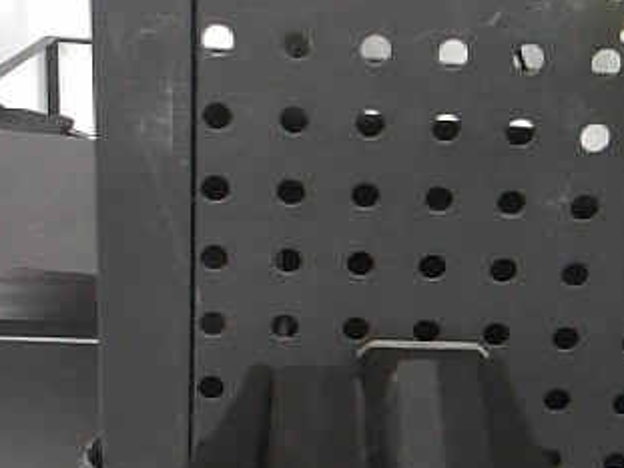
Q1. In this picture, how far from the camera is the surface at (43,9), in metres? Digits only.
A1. 0.945

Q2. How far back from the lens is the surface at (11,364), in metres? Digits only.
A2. 0.260

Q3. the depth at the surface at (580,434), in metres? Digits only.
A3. 0.228

